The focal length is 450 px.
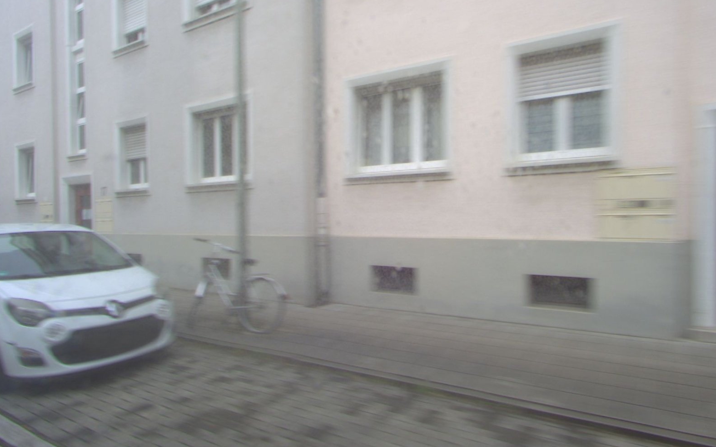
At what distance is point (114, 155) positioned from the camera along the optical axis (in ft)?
35.2

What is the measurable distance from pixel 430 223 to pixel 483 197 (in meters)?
0.88

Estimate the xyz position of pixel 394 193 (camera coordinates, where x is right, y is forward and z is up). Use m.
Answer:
(0.57, 6.86, 0.44)

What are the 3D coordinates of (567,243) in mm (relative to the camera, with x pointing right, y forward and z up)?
(2584, 5350, -233)

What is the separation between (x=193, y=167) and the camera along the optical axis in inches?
360

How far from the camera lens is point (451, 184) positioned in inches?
249

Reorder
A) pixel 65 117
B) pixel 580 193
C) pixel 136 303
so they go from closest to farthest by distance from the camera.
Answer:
pixel 136 303
pixel 580 193
pixel 65 117

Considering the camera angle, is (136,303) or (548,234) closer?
(136,303)

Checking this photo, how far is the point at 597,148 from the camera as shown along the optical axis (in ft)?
17.8

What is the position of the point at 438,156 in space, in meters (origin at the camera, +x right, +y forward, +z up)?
(1.26, 6.87, 1.00)

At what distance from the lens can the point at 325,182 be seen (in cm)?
758

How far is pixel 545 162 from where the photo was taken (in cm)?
574

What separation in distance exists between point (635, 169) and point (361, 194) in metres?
3.85

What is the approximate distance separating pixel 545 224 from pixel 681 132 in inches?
69.1

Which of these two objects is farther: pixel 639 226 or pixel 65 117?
pixel 65 117

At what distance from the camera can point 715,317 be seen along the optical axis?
15.2 feet

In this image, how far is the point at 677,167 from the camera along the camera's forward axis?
4737 millimetres

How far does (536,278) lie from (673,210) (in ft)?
5.69

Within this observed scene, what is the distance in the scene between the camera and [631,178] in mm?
5000

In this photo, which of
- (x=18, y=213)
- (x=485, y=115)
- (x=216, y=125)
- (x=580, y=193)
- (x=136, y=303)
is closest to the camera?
(x=136, y=303)

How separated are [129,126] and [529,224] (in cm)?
917

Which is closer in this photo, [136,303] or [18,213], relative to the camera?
[136,303]

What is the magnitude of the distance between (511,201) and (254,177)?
451cm
